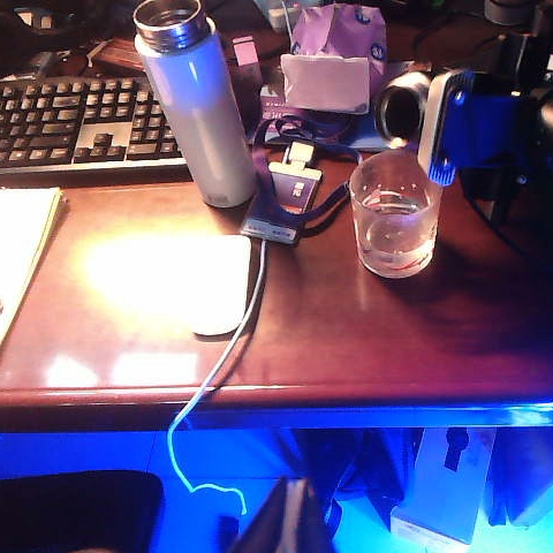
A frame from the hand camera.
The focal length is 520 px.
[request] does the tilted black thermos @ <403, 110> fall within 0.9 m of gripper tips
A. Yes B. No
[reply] A
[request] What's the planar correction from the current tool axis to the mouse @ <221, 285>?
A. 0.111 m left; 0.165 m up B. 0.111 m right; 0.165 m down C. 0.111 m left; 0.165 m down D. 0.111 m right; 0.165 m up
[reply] C
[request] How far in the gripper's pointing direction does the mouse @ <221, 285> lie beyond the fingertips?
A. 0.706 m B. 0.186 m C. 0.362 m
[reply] C
